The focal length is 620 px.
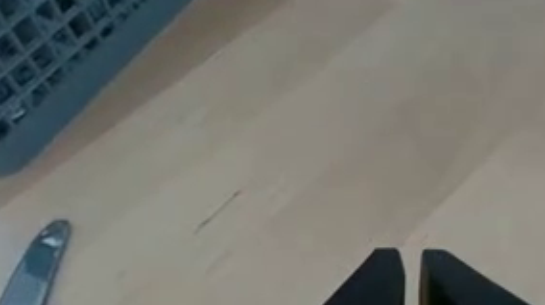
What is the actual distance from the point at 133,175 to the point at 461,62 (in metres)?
0.157

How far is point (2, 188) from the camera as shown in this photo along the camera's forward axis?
0.286 metres

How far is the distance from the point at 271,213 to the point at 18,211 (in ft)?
0.364

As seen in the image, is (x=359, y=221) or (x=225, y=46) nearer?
(x=359, y=221)

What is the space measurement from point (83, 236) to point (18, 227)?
3.1cm

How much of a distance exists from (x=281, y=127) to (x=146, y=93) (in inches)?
2.83

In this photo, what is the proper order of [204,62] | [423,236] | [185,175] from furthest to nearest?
[204,62]
[185,175]
[423,236]

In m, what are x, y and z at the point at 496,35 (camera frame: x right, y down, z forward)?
(0.107, -0.056, 0.290)

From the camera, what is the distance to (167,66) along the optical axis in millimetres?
316

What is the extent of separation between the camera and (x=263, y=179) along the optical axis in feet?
0.866

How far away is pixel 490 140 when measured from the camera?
0.254m

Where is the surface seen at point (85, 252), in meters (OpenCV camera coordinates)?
(-0.075, 0.041, 0.258)

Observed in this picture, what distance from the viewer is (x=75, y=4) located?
289 millimetres

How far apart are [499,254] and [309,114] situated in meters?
0.104

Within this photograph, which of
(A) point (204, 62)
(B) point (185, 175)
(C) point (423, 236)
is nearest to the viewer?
(C) point (423, 236)

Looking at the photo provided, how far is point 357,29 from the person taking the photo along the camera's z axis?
1.014ft

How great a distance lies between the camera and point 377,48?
0.298 meters

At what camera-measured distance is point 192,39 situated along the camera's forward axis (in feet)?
1.071

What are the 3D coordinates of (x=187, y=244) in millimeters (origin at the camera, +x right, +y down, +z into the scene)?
(-33, 37, 251)

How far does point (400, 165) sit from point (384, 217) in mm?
26

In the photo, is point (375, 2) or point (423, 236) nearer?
point (423, 236)

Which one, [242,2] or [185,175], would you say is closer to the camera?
[185,175]

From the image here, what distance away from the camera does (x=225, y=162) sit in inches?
10.74
